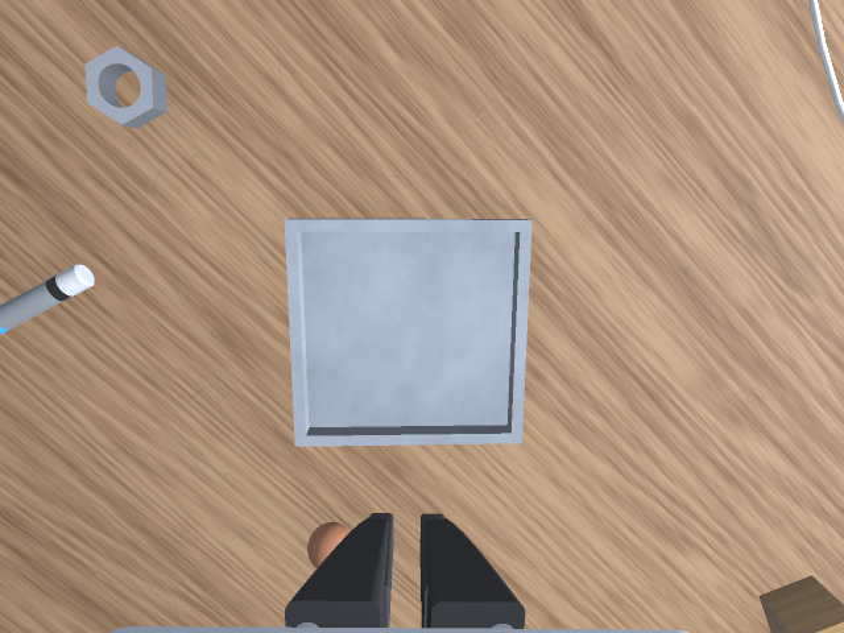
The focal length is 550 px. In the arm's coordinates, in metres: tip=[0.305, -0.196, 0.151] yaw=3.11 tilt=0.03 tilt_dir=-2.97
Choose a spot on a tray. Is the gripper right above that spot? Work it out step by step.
Tray: pixel (408, 330)
Going straight down, the gripper lands at: (401, 349)
Error right in the image ≈ 0.004 m
Error up in the image ≈ 0.012 m
Image right, in the arm's axes = (cos(yaw), sin(yaw)) = (cos(3.11), sin(3.11)) = (-1.000, 0.032)
Image up, in the arm's axes = (-sin(yaw), cos(yaw)) = (-0.032, -1.000)
Move = error right * image right + error up * image up = 0.004 * (-1.000, 0.032) + 0.012 * (-0.032, -1.000) = (-0.004, -0.012) m
Target = tip + move = (0.305, -0.196) + (-0.004, -0.012) = (0.301, -0.208) m
Distance to move = sqrt((-0.004)^2 + (-0.012)^2) = 0.013 m
Lined up (within 0.02 m)? 0.013 < 0.02, so yes
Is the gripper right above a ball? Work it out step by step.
Ball: pixel (325, 541)
Going straight down, the gripper lands at: (401, 349)
Error right in the image ≈ -0.044 m
Error up in the image ≈ -0.111 m
Image right, in the arm's axes = (cos(yaw), sin(yaw)) = (cos(3.11), sin(3.11)) = (-1.000, 0.032)
Image up, in the arm's axes = (-sin(yaw), cos(yaw)) = (-0.032, -1.000)
Move = error right * image right + error up * image up = -0.044 * (-1.000, 0.032) + (-0.111) * (-0.032, -1.000) = (0.048, 0.110) m
Target = tip + move = (0.305, -0.196) + (0.048, 0.110) = (0.353, -0.086) m
Distance to move = sqrt(0.048^2 + 0.110^2) = 0.120 m
Lined up (within 0.02 m)? 0.120 >= 0.02, so no
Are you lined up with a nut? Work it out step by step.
Nut: pixel (106, 83)
Going straight down, the gripper lands at: (401, 349)
Error right in the image ≈ -0.153 m
Error up in the image ≈ 0.141 m
Image right, in the arm's axes = (cos(yaw), sin(yaw)) = (cos(3.11), sin(3.11)) = (-1.000, 0.032)
Image up, in the arm's axes = (-sin(yaw), cos(yaw)) = (-0.032, -1.000)
Move = error right * image right + error up * image up = -0.153 * (-1.000, 0.032) + 0.141 * (-0.032, -1.000) = (0.148, -0.146) m
Target = tip + move = (0.305, -0.196) + (0.148, -0.146) = (0.453, -0.342) m
Distance to move = sqrt(0.148^2 + (-0.146)^2) = 0.208 m
Lined up (within 0.02 m)? 0.208 >= 0.02, so no
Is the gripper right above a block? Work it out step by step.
Block: pixel (803, 608)
Going straight down, the gripper lands at: (401, 349)
Error right in the image ≈ 0.260 m
Error up in the image ≈ -0.165 m
Image right, in the arm's axes = (cos(yaw), sin(yaw)) = (cos(3.11), sin(3.11)) = (-1.000, 0.032)
Image up, in the arm's axes = (-sin(yaw), cos(yaw)) = (-0.032, -1.000)
Move = error right * image right + error up * image up = 0.260 * (-1.000, 0.032) + (-0.165) * (-0.032, -1.000) = (-0.255, 0.173) m
Target = tip + move = (0.305, -0.196) + (-0.255, 0.173) = (0.050, -0.023) m
Distance to move = sqrt((-0.255)^2 + 0.173^2) = 0.308 m
Lined up (within 0.02 m)? 0.308 >= 0.02, so no
